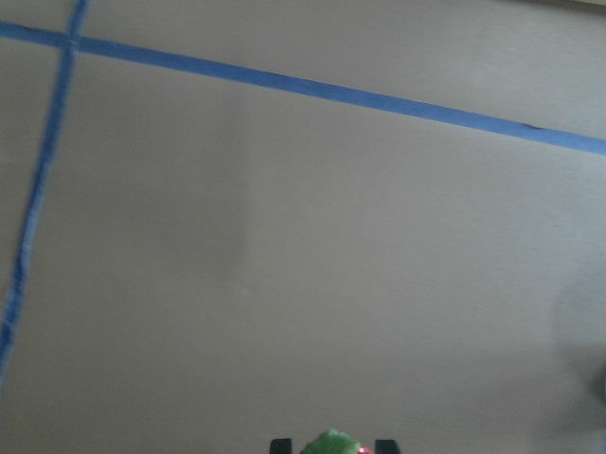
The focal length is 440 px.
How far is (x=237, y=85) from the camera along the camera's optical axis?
0.274 meters

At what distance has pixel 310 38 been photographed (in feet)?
0.914

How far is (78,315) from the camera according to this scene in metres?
0.268

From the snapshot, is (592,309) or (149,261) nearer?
(149,261)

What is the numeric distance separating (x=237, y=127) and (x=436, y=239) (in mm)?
146

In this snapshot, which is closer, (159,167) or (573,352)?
(159,167)

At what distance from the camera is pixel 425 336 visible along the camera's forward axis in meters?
0.284

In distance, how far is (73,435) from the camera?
268mm

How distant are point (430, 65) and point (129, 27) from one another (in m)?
0.191

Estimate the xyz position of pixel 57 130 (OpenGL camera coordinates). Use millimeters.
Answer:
(-150, 61, -268)

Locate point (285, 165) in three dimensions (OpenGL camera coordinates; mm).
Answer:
(-11, 40, -277)

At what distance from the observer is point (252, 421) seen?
0.904 feet

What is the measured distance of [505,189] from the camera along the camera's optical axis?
288 mm

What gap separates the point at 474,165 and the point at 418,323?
0.357 ft

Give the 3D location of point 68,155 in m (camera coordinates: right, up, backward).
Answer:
(-0.143, 0.045, -0.268)

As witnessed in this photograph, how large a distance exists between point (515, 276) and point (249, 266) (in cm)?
17.3

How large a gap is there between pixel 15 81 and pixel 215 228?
151 mm

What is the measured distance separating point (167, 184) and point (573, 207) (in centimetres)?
26.4

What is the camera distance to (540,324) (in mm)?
289

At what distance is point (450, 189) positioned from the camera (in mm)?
286
